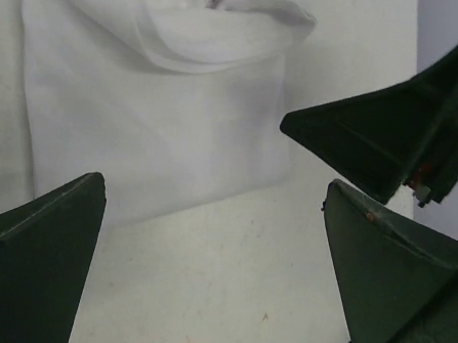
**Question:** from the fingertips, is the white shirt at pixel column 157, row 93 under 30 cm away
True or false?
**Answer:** True

